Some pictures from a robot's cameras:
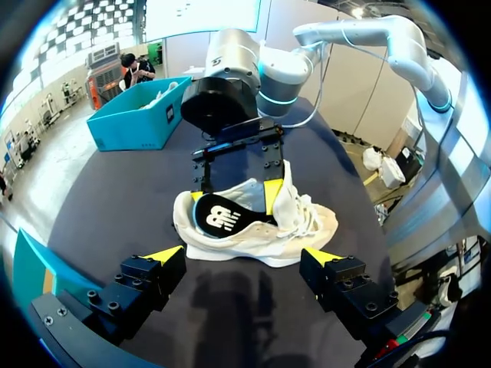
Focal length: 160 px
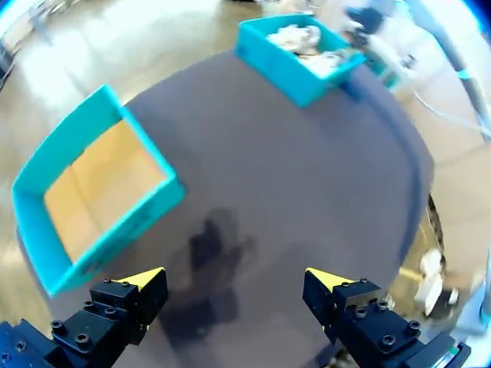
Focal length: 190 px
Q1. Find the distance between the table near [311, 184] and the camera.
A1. 48 centimeters

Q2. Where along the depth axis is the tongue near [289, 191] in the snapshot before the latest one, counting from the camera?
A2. 17 centimeters

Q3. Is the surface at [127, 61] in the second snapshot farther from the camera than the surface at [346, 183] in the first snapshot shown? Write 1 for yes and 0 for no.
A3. 1

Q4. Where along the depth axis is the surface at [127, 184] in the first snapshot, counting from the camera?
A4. 35 centimeters

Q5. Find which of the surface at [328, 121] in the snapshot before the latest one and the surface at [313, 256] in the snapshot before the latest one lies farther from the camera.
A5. the surface at [328, 121] in the snapshot before the latest one

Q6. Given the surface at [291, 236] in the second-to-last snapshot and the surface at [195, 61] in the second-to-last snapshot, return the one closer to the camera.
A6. the surface at [291, 236] in the second-to-last snapshot

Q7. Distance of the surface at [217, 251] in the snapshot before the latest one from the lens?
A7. 23 centimeters

